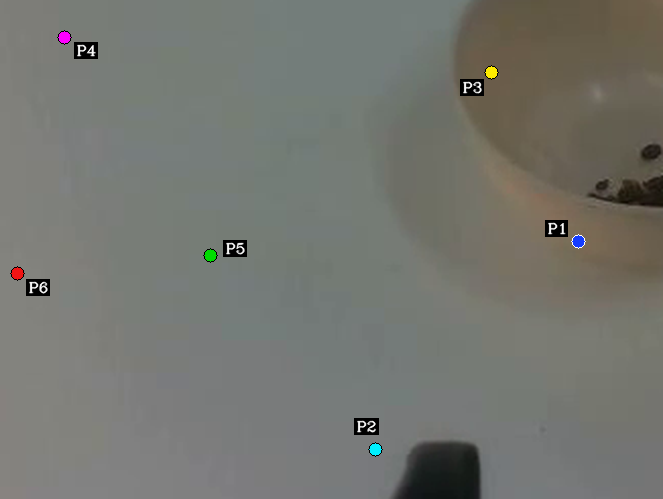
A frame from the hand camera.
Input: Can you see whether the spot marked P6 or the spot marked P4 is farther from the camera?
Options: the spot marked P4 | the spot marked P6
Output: the spot marked P4
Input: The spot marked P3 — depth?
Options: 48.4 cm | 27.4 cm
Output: 48.4 cm
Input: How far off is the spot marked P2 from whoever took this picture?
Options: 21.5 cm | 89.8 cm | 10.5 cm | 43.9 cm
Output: 43.9 cm
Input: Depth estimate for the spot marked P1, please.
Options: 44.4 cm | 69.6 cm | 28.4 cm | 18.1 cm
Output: 44.4 cm
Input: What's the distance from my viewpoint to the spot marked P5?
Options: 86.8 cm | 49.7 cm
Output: 49.7 cm
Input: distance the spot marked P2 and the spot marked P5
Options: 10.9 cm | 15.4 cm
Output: 10.9 cm
